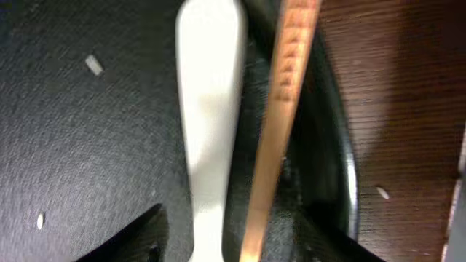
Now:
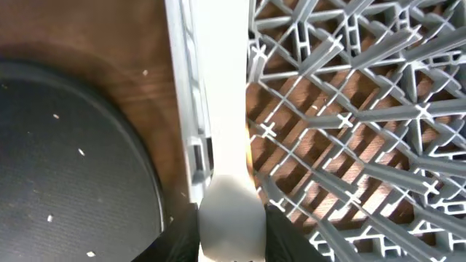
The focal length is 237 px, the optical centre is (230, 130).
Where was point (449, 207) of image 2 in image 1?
out of view
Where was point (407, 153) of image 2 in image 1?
out of view
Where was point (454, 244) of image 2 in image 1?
out of view
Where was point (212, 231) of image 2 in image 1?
moved
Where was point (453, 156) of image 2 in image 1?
out of view
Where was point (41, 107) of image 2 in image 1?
out of view
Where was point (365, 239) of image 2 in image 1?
out of view
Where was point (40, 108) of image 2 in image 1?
out of view
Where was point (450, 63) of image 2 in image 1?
out of view
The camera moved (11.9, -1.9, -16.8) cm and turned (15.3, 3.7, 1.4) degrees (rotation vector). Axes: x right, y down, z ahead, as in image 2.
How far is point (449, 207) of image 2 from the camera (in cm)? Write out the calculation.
Same point in image 1: out of view, so can't triangulate
Estimated depth ≈ 23.8 cm
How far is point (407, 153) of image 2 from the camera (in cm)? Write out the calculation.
Same point in image 1: out of view, so can't triangulate
Estimated depth ≈ 23.6 cm
